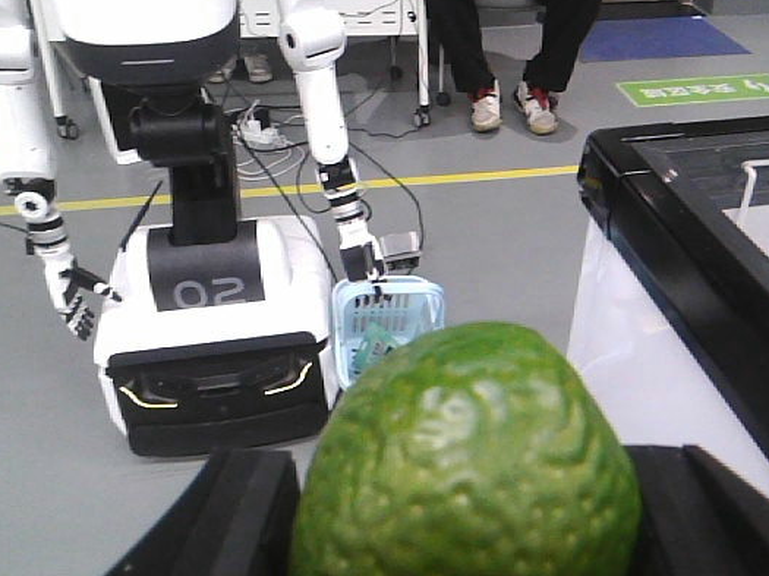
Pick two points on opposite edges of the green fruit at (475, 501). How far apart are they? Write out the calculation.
Real size ~ 4.8 cm
Edge pixels: (301, 501), (639, 501)
Size in pixels = 639 - 301 = 338 px
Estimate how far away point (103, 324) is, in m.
1.486
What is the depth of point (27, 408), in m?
1.764
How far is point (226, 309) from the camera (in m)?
1.509
